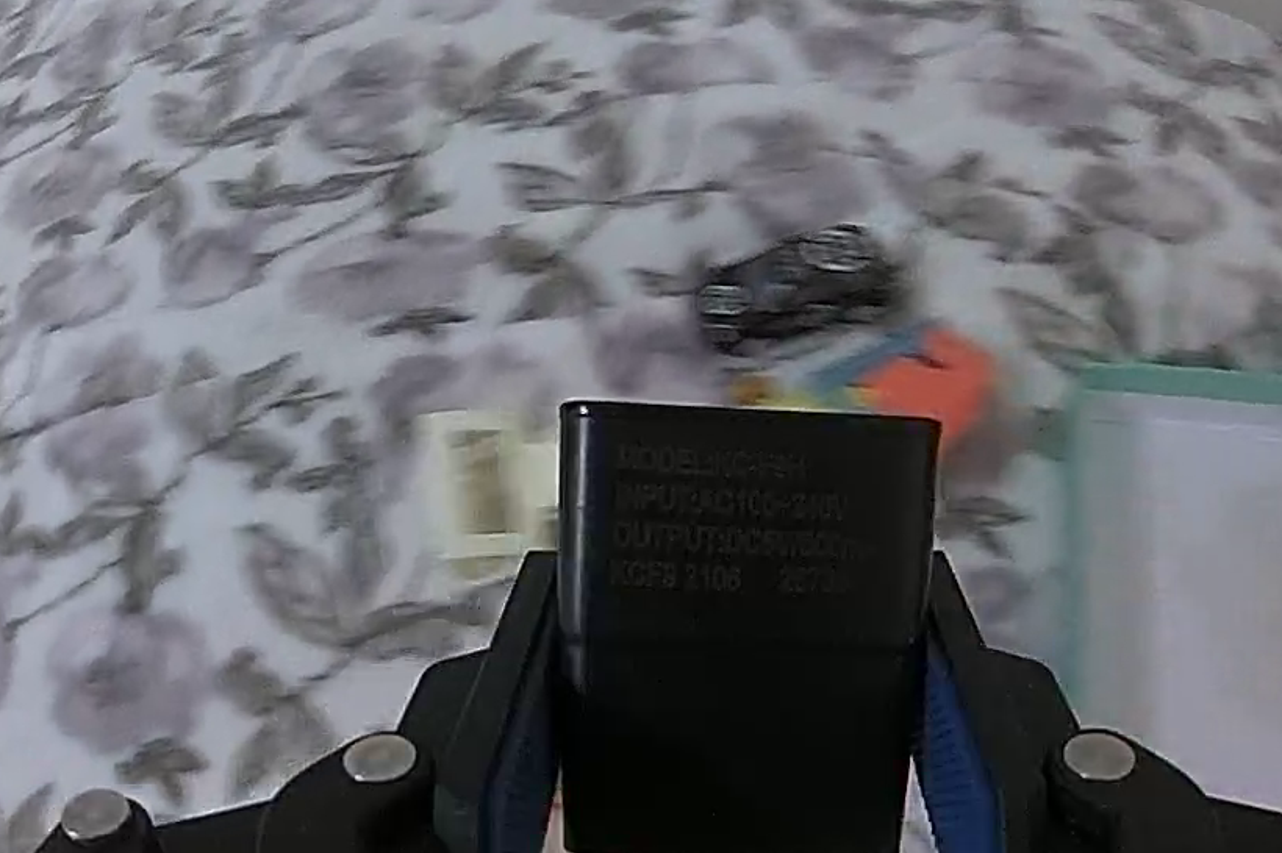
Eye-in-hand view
If a depth image from this camera shows near things brighter, would the black plug adapter appear darker than the black toy car?
1: no 2: yes

1

If this photo were rotated 90 degrees counterclockwise, would the floral cloth at (5, 475) end up nearer the top or bottom?
1: top 2: bottom

2

For a grab at the centre of this view, which way would the grab be too far relative to the floral cloth at (5, 475), left or right?
1: left 2: right

2

If a scanner read this picture from top to bottom, which of the black plug adapter or the black toy car would get scanned last?
1: the black toy car 2: the black plug adapter

2

